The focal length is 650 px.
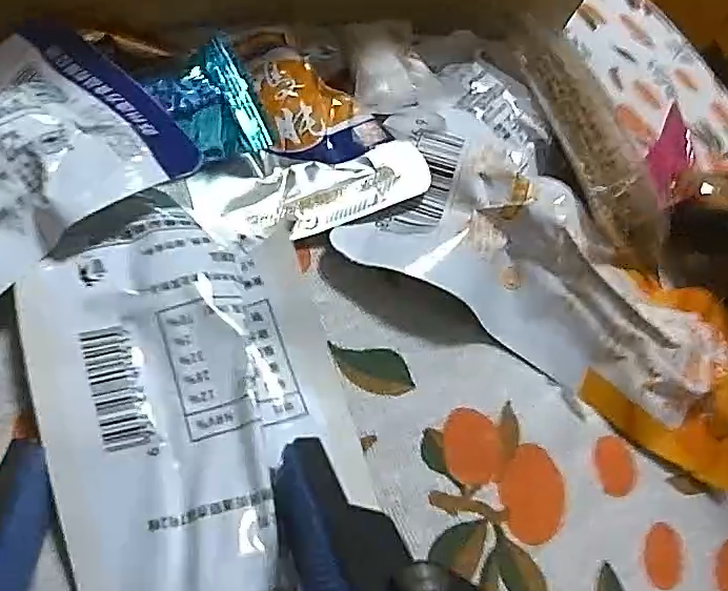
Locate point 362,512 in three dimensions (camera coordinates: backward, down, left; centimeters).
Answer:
(-10.1, 3.5, -0.1)

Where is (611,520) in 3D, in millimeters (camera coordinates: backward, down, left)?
(-170, 62, -75)

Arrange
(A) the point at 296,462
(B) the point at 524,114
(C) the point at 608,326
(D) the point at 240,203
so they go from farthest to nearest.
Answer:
(B) the point at 524,114 → (C) the point at 608,326 → (D) the point at 240,203 → (A) the point at 296,462

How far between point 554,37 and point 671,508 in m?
0.172

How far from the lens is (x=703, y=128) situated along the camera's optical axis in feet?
1.116

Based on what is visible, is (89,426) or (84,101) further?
(84,101)

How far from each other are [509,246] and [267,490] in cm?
9.6

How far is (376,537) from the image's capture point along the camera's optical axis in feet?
0.310

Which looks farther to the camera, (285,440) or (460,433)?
(460,433)

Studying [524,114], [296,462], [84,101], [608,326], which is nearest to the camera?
[296,462]

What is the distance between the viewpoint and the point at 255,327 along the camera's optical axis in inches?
5.30

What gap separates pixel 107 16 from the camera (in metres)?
0.172

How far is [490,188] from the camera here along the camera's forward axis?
0.178 metres

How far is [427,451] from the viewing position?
0.509 feet

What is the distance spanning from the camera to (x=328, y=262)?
0.170m

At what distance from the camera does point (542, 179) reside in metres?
0.182

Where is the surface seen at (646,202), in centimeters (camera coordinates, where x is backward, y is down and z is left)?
(-19.4, -2.8, -9.3)

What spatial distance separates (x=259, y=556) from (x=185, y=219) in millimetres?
76

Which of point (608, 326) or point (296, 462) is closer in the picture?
point (296, 462)

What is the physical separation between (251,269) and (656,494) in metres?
0.144

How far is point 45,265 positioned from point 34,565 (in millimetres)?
63

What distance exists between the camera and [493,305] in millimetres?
176
